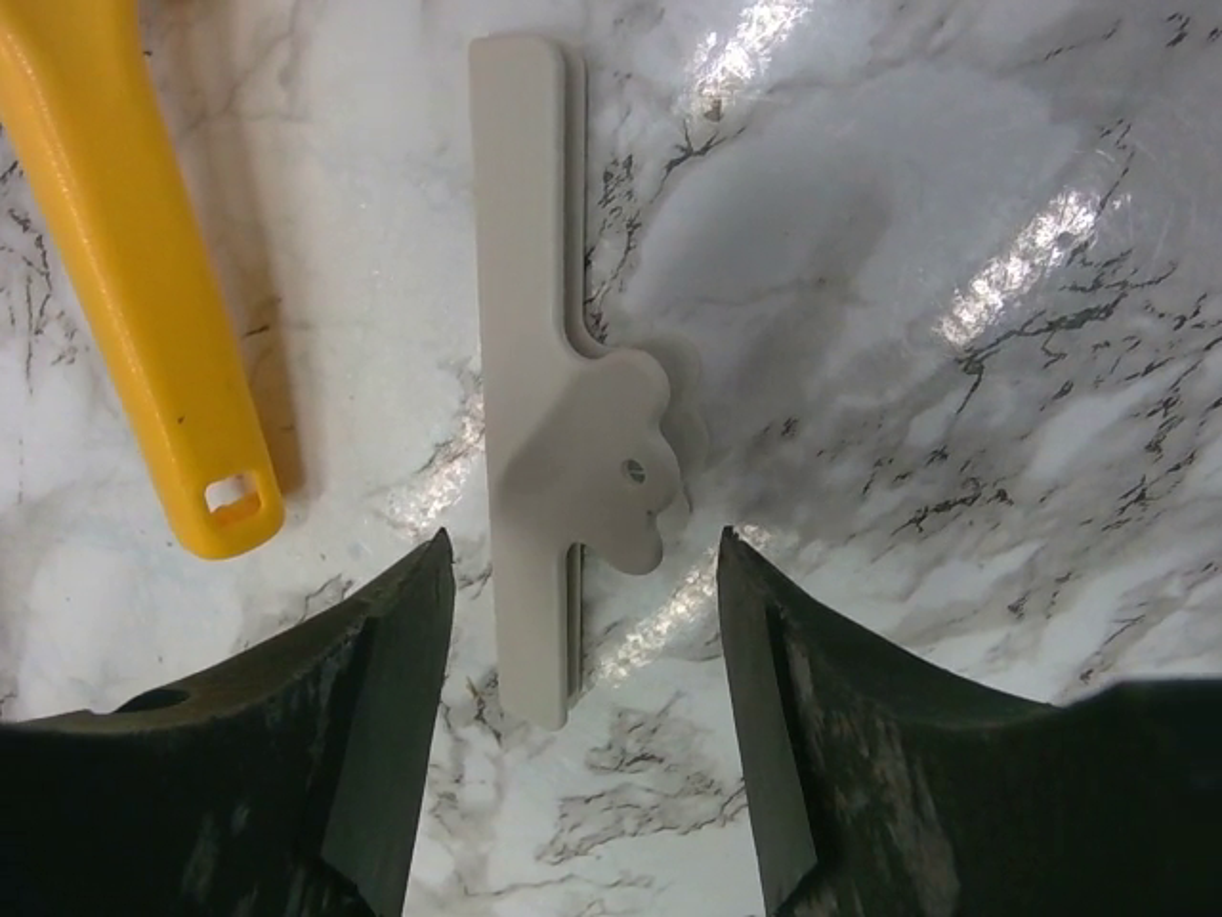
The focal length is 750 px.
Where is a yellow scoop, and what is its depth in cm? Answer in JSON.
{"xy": [79, 104], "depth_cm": 12.3}
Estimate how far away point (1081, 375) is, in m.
0.14
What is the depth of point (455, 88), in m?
0.14
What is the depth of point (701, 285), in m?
0.15
